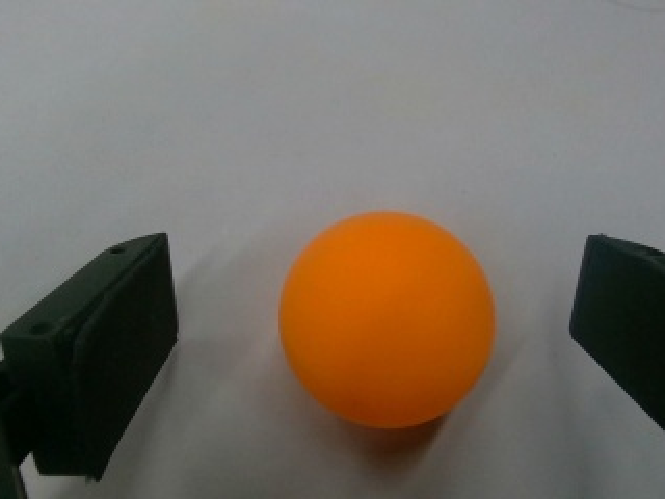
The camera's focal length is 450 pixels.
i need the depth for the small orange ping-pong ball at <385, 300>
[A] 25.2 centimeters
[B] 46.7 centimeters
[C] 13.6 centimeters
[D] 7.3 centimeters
[D] 7.3 centimeters
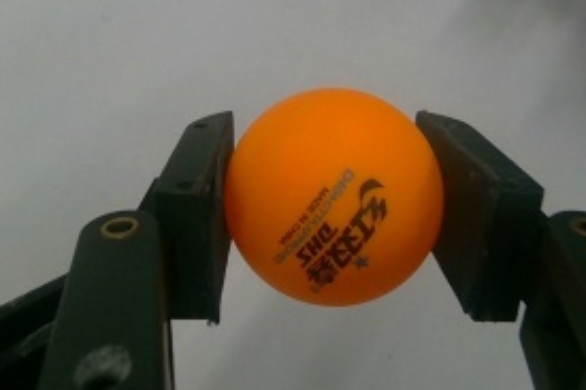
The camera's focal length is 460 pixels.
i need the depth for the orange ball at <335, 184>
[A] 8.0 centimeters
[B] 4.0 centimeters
[A] 8.0 centimeters
